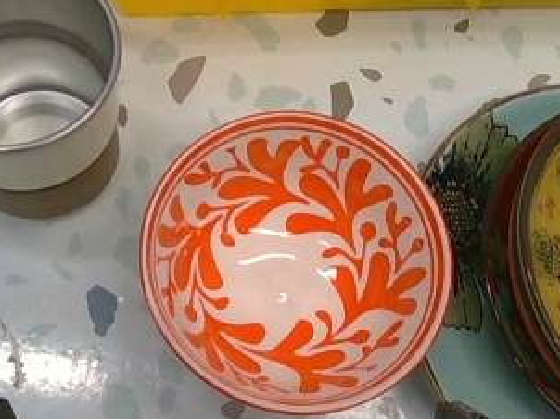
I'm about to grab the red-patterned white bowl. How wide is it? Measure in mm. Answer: 113 millimeters
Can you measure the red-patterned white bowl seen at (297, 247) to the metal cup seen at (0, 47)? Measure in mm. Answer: 146 millimeters
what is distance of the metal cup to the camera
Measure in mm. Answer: 292 millimeters
